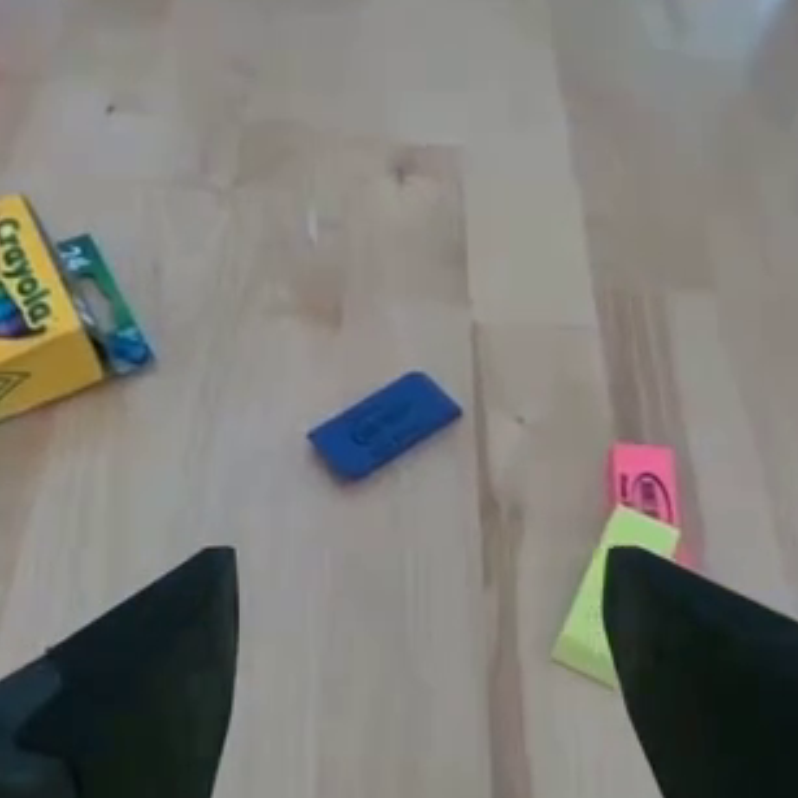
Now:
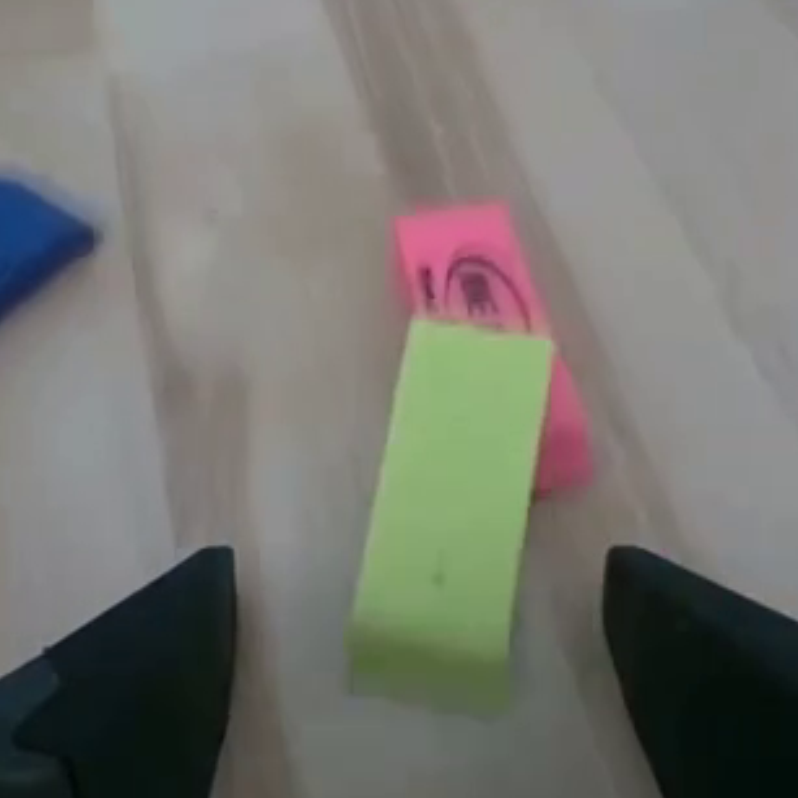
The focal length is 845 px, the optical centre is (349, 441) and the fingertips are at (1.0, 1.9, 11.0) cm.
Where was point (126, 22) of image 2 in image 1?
[485, 290]
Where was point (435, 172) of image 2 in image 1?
[638, 423]
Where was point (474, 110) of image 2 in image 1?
[667, 388]
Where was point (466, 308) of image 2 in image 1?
[641, 499]
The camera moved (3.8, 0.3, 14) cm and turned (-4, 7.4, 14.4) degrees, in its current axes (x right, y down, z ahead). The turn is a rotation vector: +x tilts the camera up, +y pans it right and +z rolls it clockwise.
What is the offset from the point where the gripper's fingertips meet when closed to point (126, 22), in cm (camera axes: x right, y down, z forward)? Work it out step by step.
In image 1: (485, 290)
Lens distortion: small
With the camera's turn undone = (485, 290) rotated by (4, -7.4, -14.4) degrees = (328, 215)
Shift in x = 328 - 126 = 202 px
Pixels from centre = 328 - 349 = -21 px
Depth = (focal length × move right - pixels from centre × move ahead) / shift = (845 × 3.8 - (-21) × 14) / 202 = (3211 - (-294)) / 202 = 3505 / 202 = 17.4 cm
Right of the camera = (x - centre x) × depth / focal length = (126 - 349) × 17.4 / 845 = -4.6 cm
Down from the camera = (y - centre y) × depth / focal length = (22 - 441) × 17.4 / 845 = -8.6 cm
Offset = (right, down, depth) - fingertips = (-4.6, -8.6, 17.4) - (1.0, 1.9, 11.0) = (-5.6, -10.5, 6.4) cm
Would the fingertips close on that exact spot? no
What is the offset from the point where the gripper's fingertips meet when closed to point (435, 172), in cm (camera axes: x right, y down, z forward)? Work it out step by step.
In image 1: (638, 423)
Lens distortion: small
With the camera's turn undone = (638, 423) rotated by (4, -7.4, -14.4) degrees = (503, 310)
Shift in y = 310 - 172 = 138 px
Pixels from centre = 310 - 441 = -131 px
Depth = (focal length × move down - pixels from centre × move ahead) / shift = (845 × 0.3 - (-131) × 14) / 138 = (253.5 - (-1834)) / 138 = 2087.5 / 138 = 15.1 cm
Right of the camera = (x - centre x) × depth / focal length = (435 - 349) × 15.1 / 845 = 1.5 cm
Down from the camera = (y - centre y) × depth / focal length = (172 - 441) × 15.1 / 845 = -4.8 cm
Offset = (right, down, depth) - fingertips = (1.5, -4.8, 15.1) - (1.0, 1.9, 11.0) = (0.5, -6.7, 4.1) cm
Would the fingertips close on that exact spot? no
